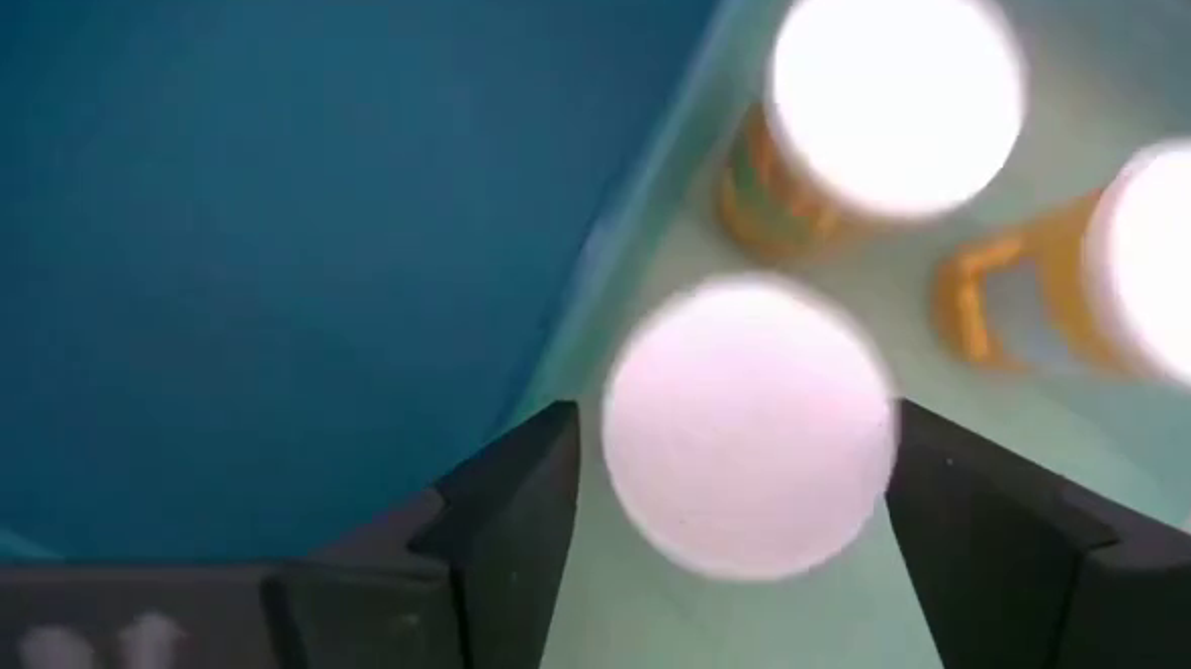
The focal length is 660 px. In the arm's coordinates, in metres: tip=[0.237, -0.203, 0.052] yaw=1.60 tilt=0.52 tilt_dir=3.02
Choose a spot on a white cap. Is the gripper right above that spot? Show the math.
White cap: pixel (749, 437)
Going straight down, the gripper lands at: (720, 418)
Gap right in the image ≈ 0.000 m
Gap up in the image ≈ -0.002 m
Image right, in the arm's axes = (cos(yaw), sin(yaw)) = (cos(1.60), sin(1.60)) = (-0.029, 1.000)
Image up, in the arm's axes = (-sin(yaw), cos(yaw)) = (-1.000, -0.029)
Move = gap right × image right + gap up × image up = 0.000 × (-0.029, 1.000) + (-0.002) × (-1.000, -0.029) = (0.002, 0.000) m
Target = tip + move = (0.237, -0.203) + (0.002, 0.000) = (0.239, -0.203) m
Length of the move = √(0.002² + 0.000²) = 0.002 m
Lined up (within 0.02 m)? 0.002 < 0.02, so yes
